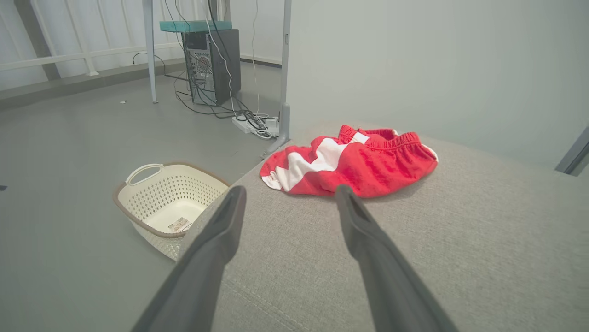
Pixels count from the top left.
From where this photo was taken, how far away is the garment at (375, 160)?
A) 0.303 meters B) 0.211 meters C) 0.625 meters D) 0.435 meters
A) 0.303 meters
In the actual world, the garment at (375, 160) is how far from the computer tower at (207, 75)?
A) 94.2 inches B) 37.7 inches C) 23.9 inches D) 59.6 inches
D) 59.6 inches
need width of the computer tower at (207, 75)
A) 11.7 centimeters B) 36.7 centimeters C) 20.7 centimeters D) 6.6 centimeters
B) 36.7 centimeters
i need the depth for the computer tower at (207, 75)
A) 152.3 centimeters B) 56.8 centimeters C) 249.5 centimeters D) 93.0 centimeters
A) 152.3 centimeters
